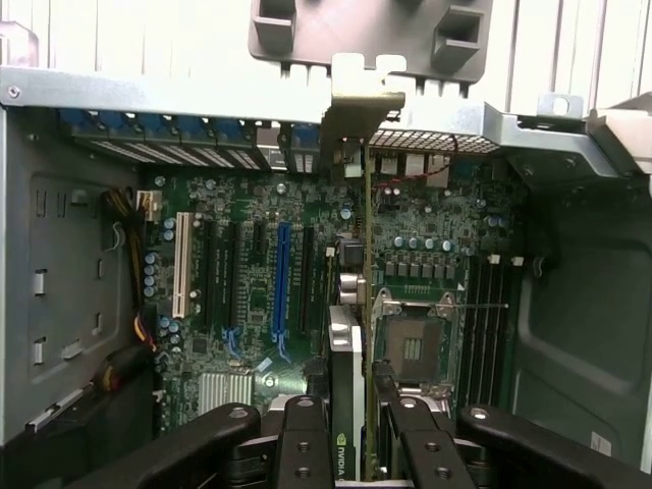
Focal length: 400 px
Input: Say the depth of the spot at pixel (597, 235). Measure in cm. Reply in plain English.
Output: Looking through the camera, the spot at pixel (597, 235) is about 25.9 centimeters away.
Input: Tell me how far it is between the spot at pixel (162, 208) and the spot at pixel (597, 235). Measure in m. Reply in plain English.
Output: Between the spot at pixel (162, 208) and the spot at pixel (597, 235), the distance is 0.320 meters.
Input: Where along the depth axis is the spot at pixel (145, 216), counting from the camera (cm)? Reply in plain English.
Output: The camera is separated from the spot at pixel (145, 216) by 30.3 centimeters.
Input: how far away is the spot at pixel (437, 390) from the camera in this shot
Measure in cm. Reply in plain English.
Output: Along the camera's viewing axis, the spot at pixel (437, 390) is 34.6 centimeters out.
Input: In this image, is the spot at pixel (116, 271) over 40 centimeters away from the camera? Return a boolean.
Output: False
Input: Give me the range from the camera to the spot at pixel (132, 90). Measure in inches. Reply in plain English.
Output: From the lens, the spot at pixel (132, 90) is about 7.1 inches away.
